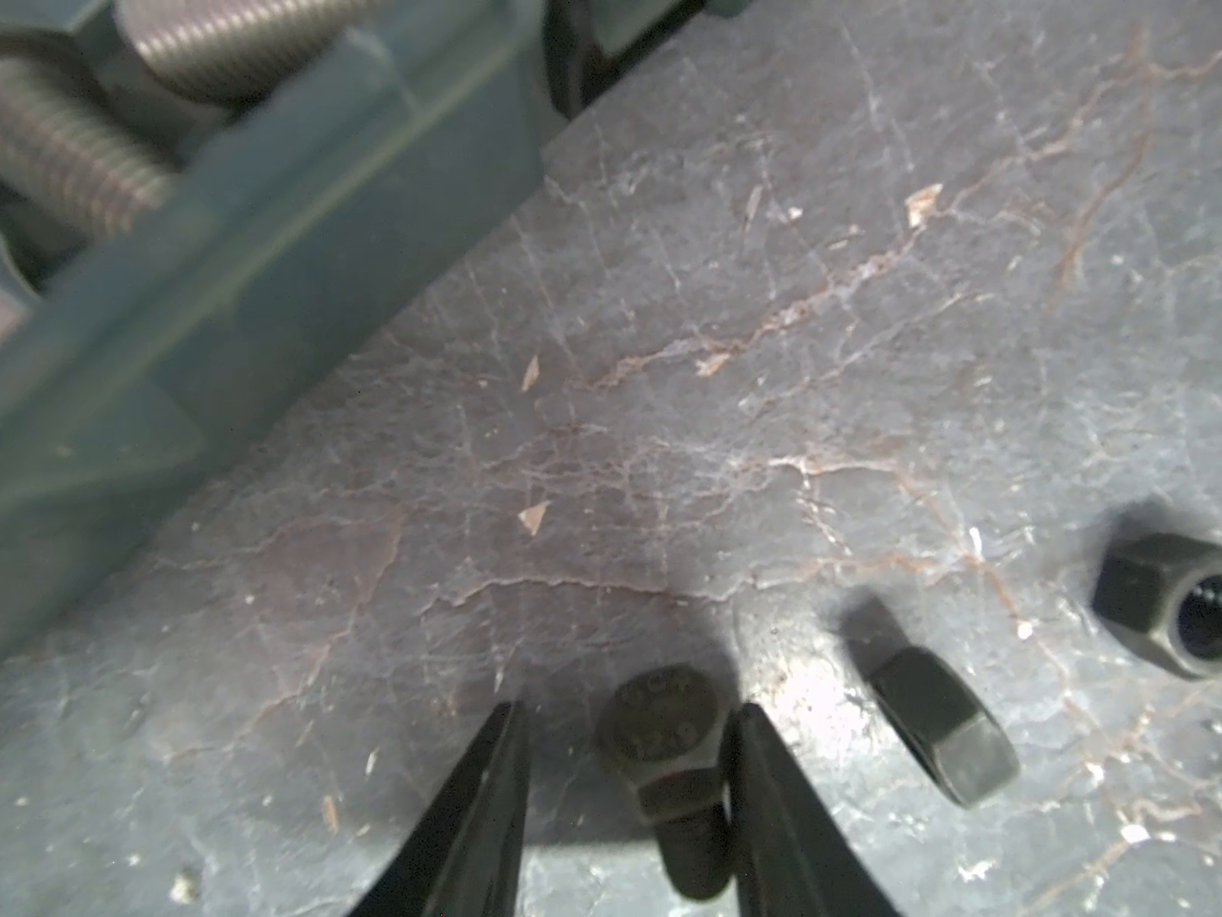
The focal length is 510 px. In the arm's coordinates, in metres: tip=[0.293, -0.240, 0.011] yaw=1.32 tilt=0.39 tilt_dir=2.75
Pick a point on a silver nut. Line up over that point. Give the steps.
Silver nut: pixel (1182, 600)
Going straight down, the gripper lands at: (618, 729)
Error right in the picture ≈ 0.105 m
Error up in the picture ≈ 0.023 m
Picture right, in the arm's axes = (cos(yaw), sin(yaw)) = (cos(1.32), sin(1.32)) = (0.248, 0.969)
Picture up, in the arm's axes = (-sin(yaw), cos(yaw)) = (-0.969, 0.248)
Move = error right × picture right + error up × picture up = 0.105 × (0.248, 0.969) + 0.023 × (-0.969, 0.248) = (0.004, 0.107) m
Goal = tip + move = (0.293, -0.240) + (0.004, 0.107) = (0.297, -0.133) m
Distance to move = √(0.004² + 0.107²) = 0.107 m
Lined up already (within 0.02 m)? 0.107 ≥ 0.02, so no
